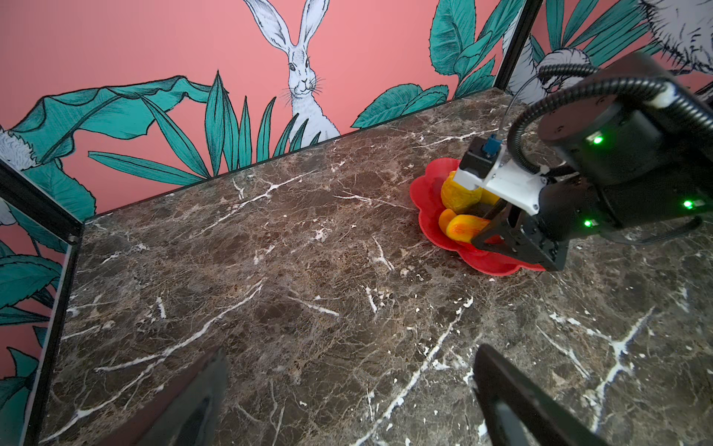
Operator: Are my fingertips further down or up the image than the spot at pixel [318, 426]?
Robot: In the image, the fingertips appear further up.
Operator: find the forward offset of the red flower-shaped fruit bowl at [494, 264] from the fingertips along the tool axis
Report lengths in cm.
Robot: About 23.9 cm.
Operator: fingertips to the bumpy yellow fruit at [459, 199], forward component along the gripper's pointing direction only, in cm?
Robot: Roughly 29.2 cm.
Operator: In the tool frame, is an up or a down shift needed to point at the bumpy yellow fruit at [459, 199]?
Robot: Move the gripper down.
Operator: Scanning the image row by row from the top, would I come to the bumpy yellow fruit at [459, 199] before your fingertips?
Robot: Yes.
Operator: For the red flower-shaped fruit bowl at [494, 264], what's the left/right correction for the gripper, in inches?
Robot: Approximately 8.5 in to the right.
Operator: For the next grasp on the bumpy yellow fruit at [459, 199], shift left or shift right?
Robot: Right, as far as I can tell.
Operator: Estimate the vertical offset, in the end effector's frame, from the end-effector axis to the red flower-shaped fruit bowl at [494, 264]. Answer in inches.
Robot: Shift 5.5 in down.
